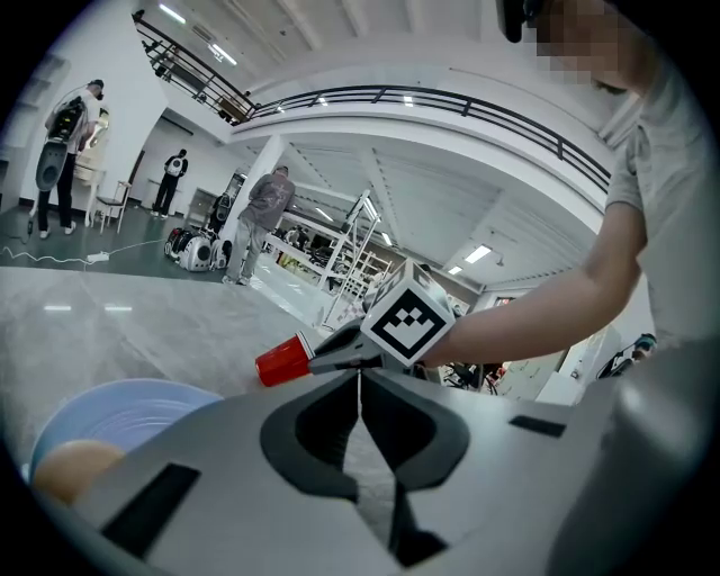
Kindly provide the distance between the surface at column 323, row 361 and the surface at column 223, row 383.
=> 0.16 m.
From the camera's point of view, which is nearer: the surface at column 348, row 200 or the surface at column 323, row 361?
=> The surface at column 323, row 361.
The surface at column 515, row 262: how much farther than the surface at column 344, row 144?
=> 0.90 m.
